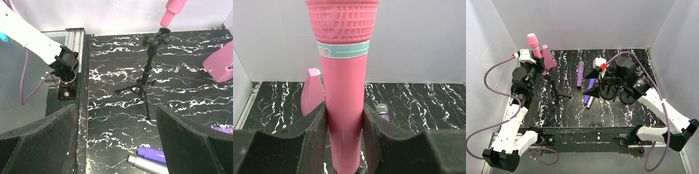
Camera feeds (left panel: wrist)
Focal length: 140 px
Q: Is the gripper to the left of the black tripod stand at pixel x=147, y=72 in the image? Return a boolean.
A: True
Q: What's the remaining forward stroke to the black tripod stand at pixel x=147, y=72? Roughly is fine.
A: 21 centimeters.
